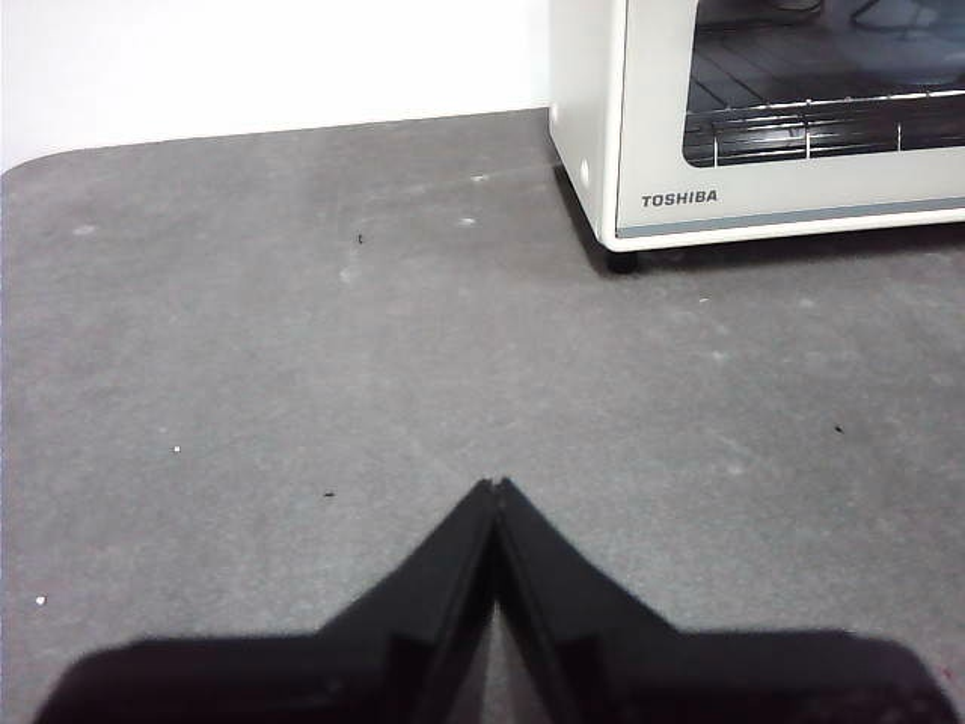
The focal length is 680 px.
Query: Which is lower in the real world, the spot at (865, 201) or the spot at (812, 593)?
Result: The spot at (812, 593)
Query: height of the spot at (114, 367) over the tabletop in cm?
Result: 0.0 cm
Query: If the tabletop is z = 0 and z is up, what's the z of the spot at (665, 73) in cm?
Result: 11.8 cm
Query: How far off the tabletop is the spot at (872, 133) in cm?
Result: 7.8 cm
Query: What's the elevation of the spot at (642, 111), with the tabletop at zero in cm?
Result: 10.1 cm
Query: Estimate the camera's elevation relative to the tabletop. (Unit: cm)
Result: 20.6 cm
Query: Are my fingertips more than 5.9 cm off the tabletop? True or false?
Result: True
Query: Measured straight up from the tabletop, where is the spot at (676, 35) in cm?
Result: 13.5 cm
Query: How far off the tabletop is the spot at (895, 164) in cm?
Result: 6.2 cm
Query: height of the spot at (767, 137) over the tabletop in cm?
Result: 8.1 cm
